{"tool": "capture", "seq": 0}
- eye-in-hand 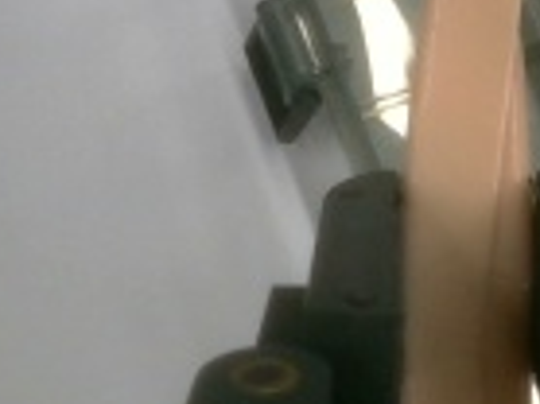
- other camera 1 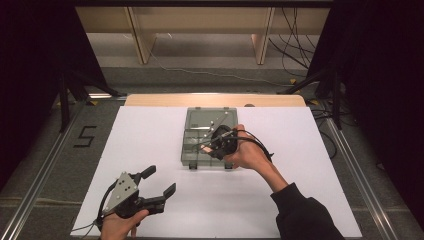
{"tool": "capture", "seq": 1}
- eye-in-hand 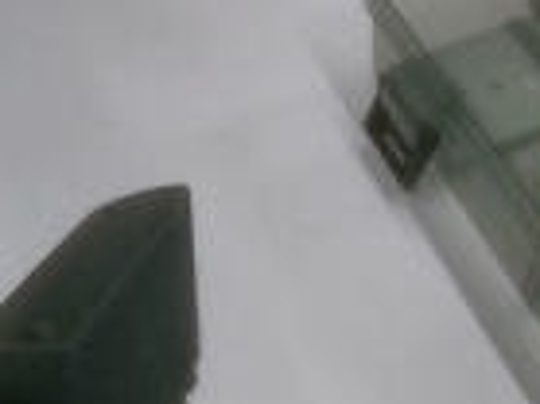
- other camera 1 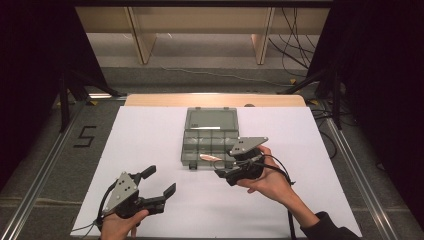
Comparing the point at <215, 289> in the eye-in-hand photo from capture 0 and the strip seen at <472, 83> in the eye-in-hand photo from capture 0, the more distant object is the point at <215, 289> in the eye-in-hand photo from capture 0.
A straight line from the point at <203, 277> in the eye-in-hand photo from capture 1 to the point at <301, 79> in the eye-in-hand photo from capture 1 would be 7.7cm long.
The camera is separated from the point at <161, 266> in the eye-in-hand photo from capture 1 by 8.8cm.
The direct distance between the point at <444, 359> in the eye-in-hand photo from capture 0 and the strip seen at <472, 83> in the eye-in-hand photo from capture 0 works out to 2.8cm.
